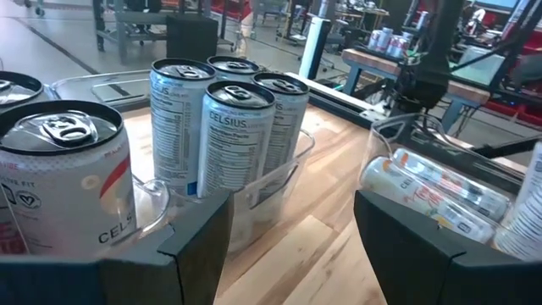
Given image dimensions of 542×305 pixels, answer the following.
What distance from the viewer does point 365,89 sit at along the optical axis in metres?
2.002

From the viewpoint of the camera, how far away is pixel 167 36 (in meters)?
3.279

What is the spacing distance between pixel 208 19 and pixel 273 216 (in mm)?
3611

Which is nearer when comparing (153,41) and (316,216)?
(316,216)

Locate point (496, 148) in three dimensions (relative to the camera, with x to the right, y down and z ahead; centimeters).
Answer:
(40.2, -1.1, 48.7)

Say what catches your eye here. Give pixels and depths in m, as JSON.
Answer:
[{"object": "cans", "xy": [241, 127], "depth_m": 0.194}]

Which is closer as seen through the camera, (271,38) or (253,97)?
(253,97)

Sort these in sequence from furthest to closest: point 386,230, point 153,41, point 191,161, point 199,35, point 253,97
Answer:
point 153,41
point 199,35
point 191,161
point 253,97
point 386,230

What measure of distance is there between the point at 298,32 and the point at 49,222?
18.431ft

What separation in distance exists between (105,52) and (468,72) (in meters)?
3.717

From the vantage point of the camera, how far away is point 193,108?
228mm

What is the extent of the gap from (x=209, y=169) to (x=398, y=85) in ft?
1.624

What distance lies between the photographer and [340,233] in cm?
32.7

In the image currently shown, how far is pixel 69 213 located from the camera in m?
0.127

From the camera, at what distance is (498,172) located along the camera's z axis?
0.511 meters

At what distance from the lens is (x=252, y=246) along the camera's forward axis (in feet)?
0.942

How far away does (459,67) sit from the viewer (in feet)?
4.664

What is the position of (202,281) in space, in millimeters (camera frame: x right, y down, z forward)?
(-19, 35, 75)
